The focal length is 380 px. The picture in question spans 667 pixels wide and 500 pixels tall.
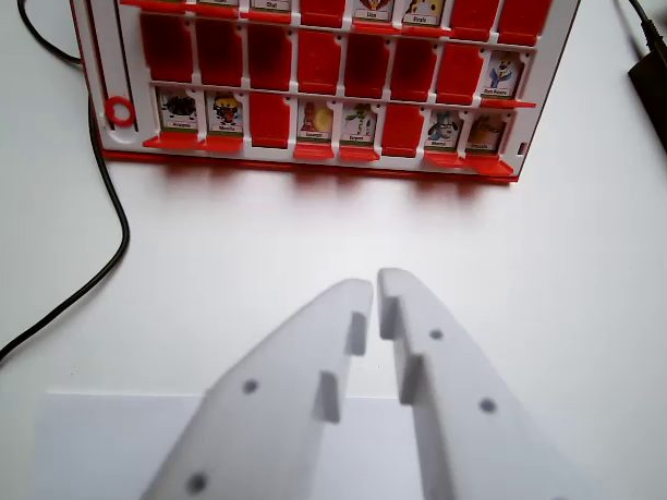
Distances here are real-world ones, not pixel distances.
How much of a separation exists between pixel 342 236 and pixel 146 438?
17.8cm

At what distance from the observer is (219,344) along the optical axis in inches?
9.87

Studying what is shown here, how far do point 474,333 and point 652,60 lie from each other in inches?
11.43

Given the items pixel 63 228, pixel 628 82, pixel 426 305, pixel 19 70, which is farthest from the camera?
pixel 628 82

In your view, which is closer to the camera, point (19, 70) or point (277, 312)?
point (277, 312)

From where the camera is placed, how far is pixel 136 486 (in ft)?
0.73

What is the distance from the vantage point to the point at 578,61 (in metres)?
0.34

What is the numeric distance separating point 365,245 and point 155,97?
176 mm

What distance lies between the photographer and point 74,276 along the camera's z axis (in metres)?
0.25

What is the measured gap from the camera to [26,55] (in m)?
0.29

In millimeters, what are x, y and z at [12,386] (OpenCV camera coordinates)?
(-196, 83, 232)

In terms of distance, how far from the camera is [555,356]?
269 millimetres

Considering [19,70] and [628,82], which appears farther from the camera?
[628,82]

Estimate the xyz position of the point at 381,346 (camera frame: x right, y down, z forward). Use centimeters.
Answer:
(3.3, 6.7, 26.0)

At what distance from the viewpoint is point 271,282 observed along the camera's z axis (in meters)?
0.26

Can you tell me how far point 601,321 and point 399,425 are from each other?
0.556 feet

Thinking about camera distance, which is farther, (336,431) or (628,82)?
(628,82)

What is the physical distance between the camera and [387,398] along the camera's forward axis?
0.824 feet

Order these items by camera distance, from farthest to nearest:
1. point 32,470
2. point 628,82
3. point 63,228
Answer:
point 628,82
point 63,228
point 32,470

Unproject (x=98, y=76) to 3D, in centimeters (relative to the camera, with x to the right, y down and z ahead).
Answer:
(-15.0, -11.1, 24.0)

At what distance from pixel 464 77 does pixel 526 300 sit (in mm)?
165

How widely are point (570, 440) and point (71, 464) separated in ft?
1.03

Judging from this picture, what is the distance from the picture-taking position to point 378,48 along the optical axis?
0.785 ft
